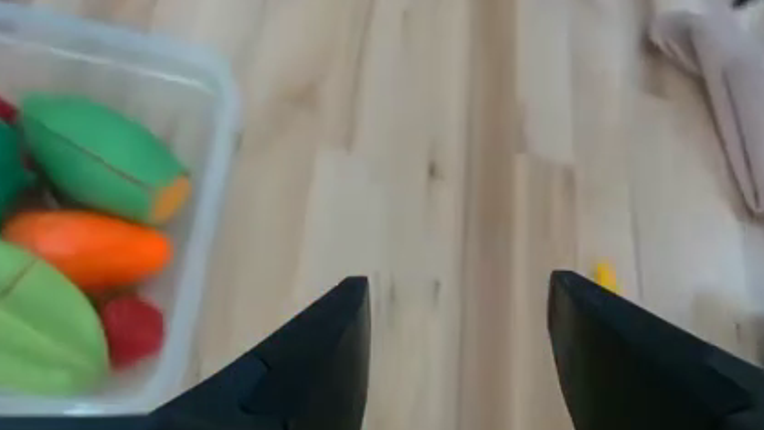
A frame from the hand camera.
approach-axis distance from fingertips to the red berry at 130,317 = 0.125 m
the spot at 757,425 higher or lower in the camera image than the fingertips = lower
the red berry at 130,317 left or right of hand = left
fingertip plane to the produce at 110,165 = 0.159 m
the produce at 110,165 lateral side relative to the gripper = left
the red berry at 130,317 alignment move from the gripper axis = left by 0.128 m, then down by 0.081 m
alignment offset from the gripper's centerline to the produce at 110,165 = left by 0.143 m, then down by 0.023 m
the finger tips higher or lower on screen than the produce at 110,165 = lower
